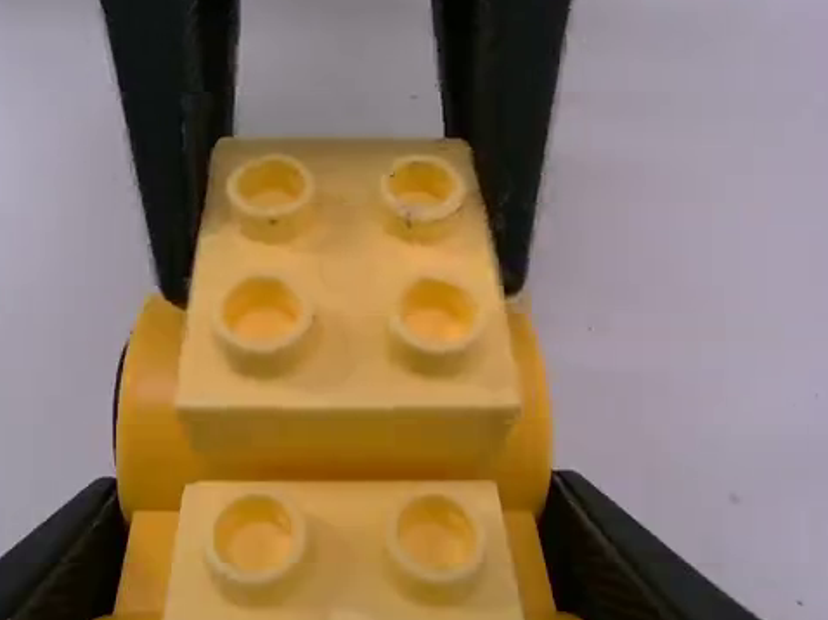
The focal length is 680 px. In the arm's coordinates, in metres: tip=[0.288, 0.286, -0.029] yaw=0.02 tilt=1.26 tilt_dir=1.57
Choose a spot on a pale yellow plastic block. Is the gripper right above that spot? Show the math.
Pale yellow plastic block: at (297, 577)
Spot straight below the gripper: (344, 515)
Offset right in the picture ~ -0.005 m
Offset up in the picture ~ -0.021 m
Picture right, in the arm's axes = (cos(yaw), sin(yaw)) = (cos(0.02), sin(0.02)) = (1.000, 0.020)
Picture up, in the arm's axes = (-sin(yaw), cos(yaw)) = (-0.020, 1.000)
Move = offset right * picture right + offset up * picture up = -0.005 * (1.000, 0.020) + (-0.021) * (-0.020, 1.000) = (-0.005, -0.021) m
Target = tip + move = (0.288, 0.286) + (-0.005, -0.021) = (0.283, 0.265) m
Length of the move = sqrt((-0.005)**2 + (-0.021)**2) = 0.022 m
Lined up (within 0.02 m)? 0.022 >= 0.02, so no
